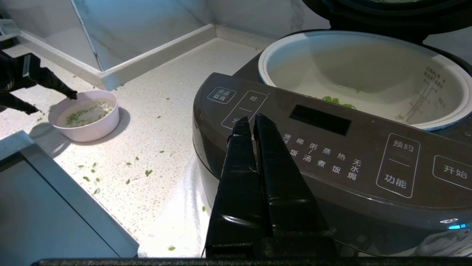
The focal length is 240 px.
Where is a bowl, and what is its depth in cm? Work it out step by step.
Location: (84, 117)
Edge pixels: (49, 122), (118, 111)
Size in pixels = √((118 − 49)² + (122 − 111)²) = 70 px
Real size ≈ 12.0 cm
Distance = focal length × real size ÷ size in pixels = 240 × 12.0 ÷ 70 = 41.1 cm
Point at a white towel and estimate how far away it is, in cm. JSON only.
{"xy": [177, 232], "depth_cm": 28.7}
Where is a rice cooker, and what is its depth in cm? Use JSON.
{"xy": [363, 93], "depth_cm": 36.5}
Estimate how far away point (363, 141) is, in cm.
15.3
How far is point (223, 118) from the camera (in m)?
0.17
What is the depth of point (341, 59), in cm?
36.1
